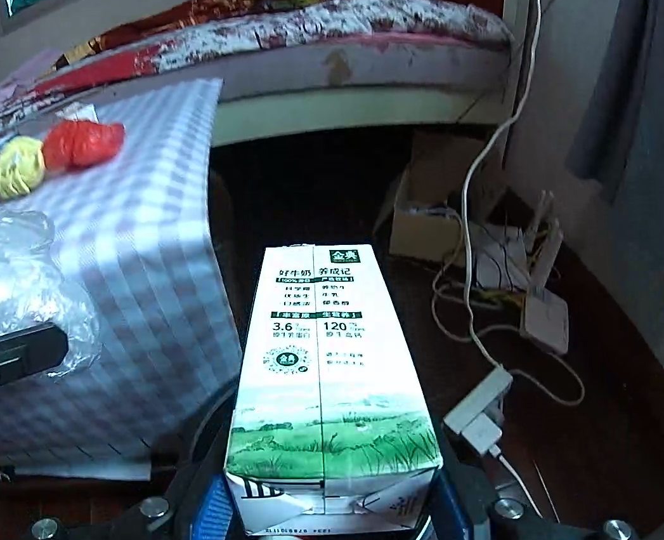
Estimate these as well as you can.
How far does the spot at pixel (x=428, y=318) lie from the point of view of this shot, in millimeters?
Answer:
738
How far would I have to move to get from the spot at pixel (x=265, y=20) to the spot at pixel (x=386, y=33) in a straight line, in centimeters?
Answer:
25.2
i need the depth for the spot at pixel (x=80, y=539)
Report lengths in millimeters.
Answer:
57
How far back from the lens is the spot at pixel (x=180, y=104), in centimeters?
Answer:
46.3
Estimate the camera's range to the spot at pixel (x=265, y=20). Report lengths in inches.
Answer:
27.0
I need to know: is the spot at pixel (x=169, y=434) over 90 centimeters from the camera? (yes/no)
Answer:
no
